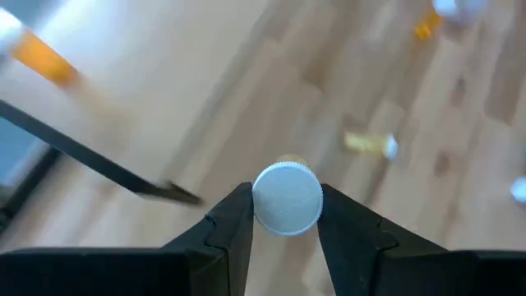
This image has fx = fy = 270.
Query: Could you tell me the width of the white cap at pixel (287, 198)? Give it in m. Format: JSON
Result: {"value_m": 0.026}
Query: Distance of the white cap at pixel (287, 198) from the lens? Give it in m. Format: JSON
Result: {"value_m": 0.096}
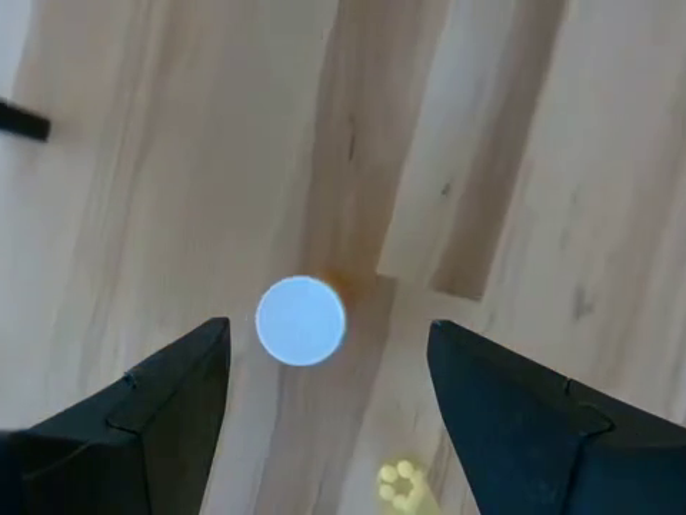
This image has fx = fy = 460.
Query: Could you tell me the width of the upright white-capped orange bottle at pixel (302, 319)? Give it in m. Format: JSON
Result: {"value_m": 0.027}
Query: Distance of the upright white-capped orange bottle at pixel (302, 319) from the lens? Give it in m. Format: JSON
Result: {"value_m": 0.139}
